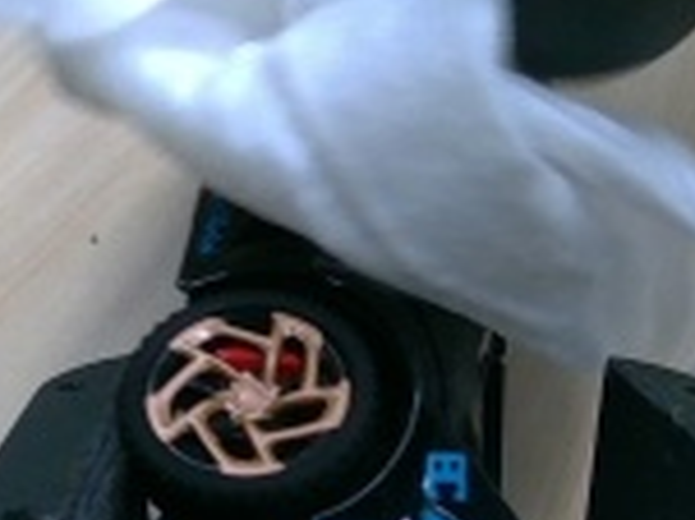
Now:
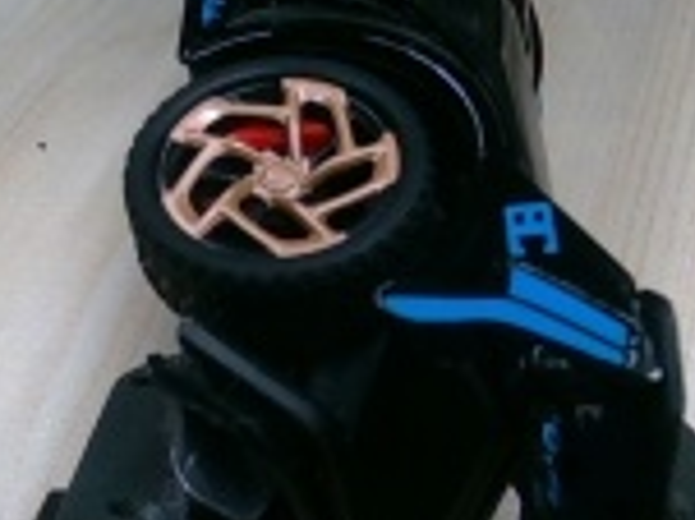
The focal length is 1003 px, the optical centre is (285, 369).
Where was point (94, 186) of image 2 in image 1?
[139, 281]
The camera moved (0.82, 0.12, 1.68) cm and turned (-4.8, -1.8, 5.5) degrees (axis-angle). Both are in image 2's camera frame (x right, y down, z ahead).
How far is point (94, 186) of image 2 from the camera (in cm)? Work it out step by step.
Same point in image 1: (139, 281)
Lens distortion: small
Corrected for the turn = (139, 281) rotated by (4.8, 1.8, -5.5) degrees = (158, 209)
Shift in x = 158 - 94 = 64 px
Pixels from centre = 158 - 285 = -127 px
Depth = (focal length · move right - pixels from centre · move ahead) / shift = (1003 · 0.82 - (-127) · 1.68) / 64 = (822.46 - (-213.36)) / 64 = 1035.82 / 64 = 16.2 cm
